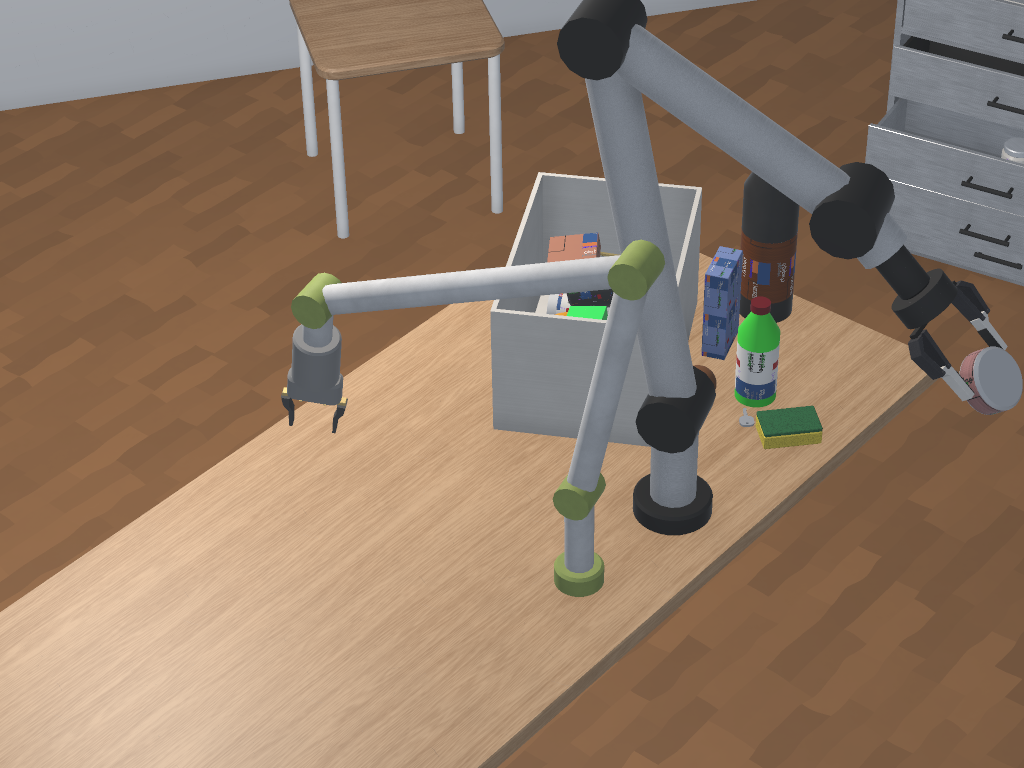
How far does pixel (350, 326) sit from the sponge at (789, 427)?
195 cm
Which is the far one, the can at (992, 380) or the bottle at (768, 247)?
The bottle
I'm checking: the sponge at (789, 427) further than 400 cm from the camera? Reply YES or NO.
NO
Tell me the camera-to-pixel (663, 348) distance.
311 cm
